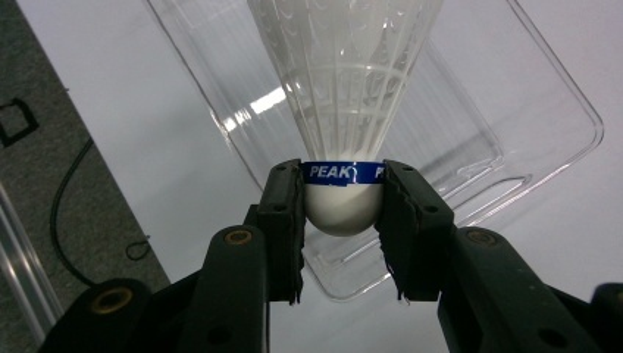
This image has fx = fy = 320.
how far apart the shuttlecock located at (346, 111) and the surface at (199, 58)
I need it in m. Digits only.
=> 0.184
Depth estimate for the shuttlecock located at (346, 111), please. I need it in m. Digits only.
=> 0.088
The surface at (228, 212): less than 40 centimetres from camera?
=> Yes.
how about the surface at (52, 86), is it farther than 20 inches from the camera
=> Yes.
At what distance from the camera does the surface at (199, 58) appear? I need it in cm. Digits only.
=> 23.2
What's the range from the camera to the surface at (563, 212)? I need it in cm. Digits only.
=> 22.3
